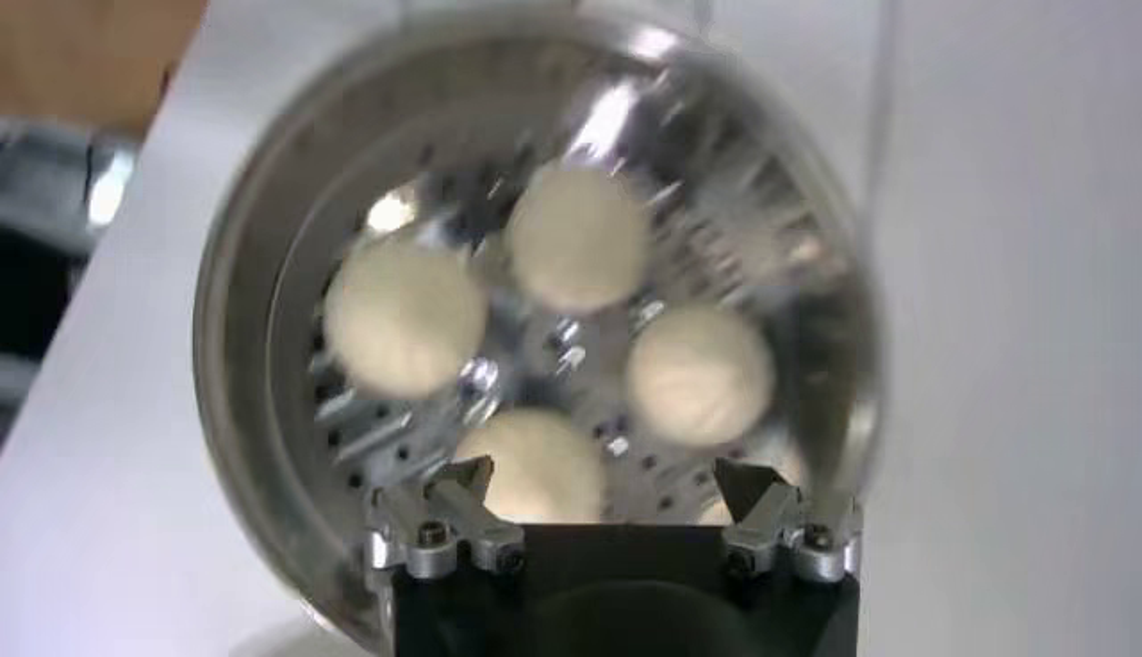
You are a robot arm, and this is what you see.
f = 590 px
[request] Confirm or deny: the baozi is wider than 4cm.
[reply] Yes
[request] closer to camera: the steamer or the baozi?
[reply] steamer
